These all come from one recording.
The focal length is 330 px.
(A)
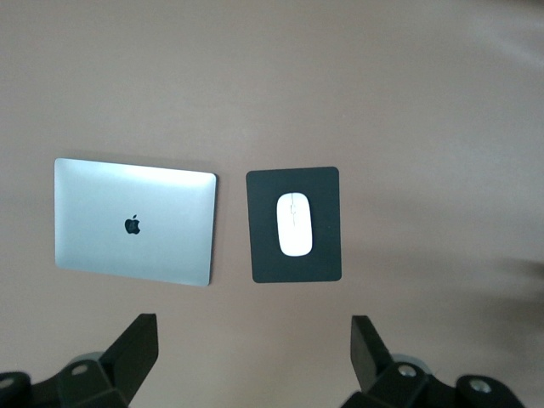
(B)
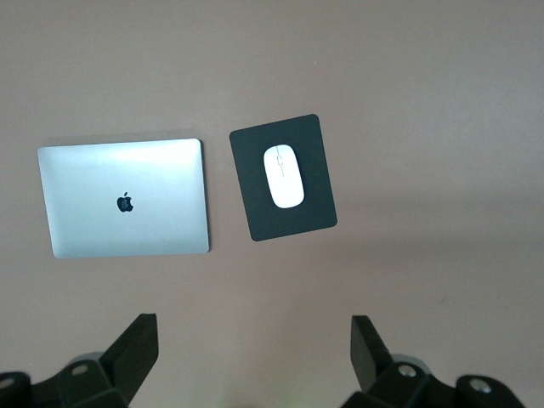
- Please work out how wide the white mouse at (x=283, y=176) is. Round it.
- approx. 6 centimeters
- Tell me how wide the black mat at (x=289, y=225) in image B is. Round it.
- approx. 16 centimeters
